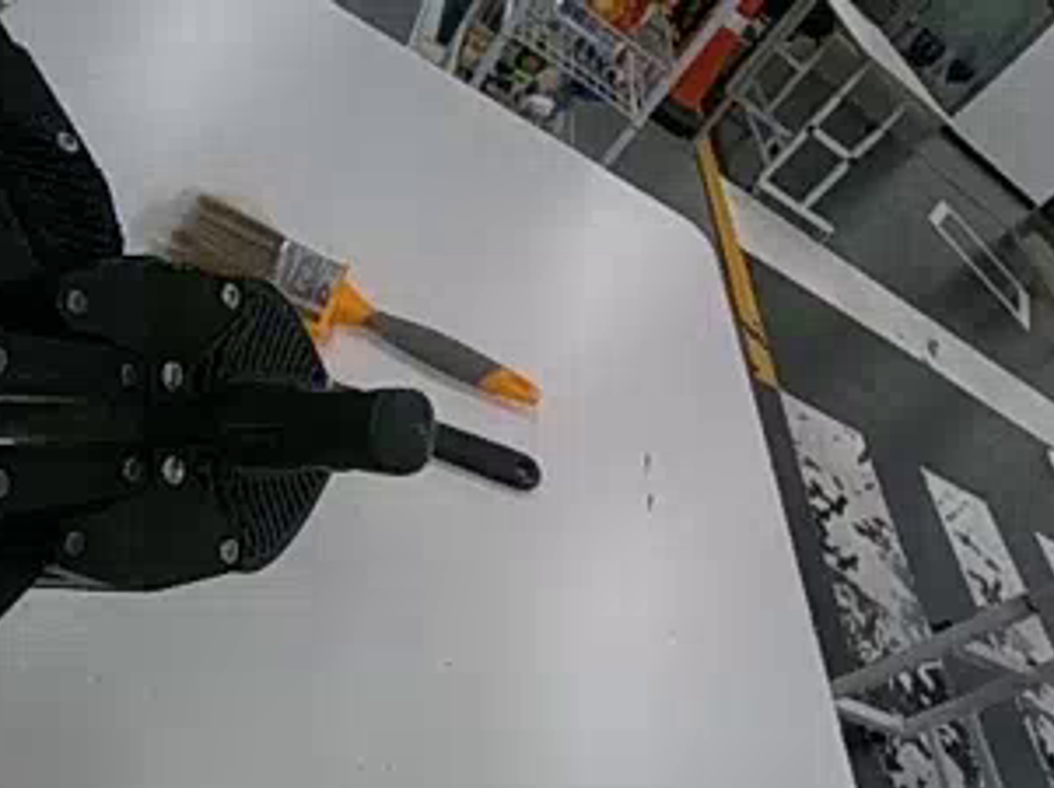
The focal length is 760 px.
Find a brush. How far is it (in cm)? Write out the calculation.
Location: (225, 243)
Endpoints: (187, 219), (480, 390)
Apparent size = sqrt((480 - 187)^2 + (390 - 219)^2) = 339 px
Actual size ≈ 18.9 cm
Depth = focal length * actual size / apparent size = 760 * 18.9 / 339 = 42.4 cm
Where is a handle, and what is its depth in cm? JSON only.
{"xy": [411, 337], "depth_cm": 45.5}
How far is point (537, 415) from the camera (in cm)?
50.0
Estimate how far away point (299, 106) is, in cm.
54.9
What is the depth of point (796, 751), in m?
0.451
